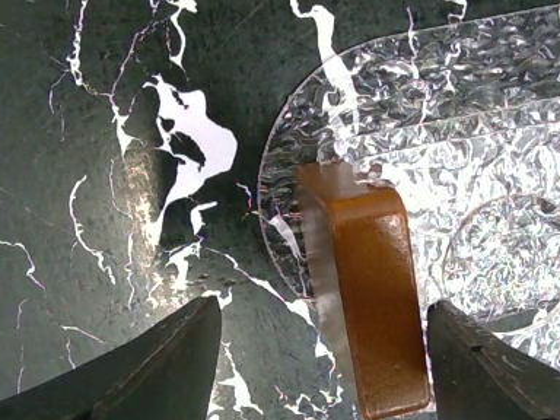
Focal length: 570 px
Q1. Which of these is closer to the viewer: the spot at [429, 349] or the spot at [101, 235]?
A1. spot at [429, 349]

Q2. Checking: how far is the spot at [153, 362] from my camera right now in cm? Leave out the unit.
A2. 10

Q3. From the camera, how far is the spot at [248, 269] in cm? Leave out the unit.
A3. 22

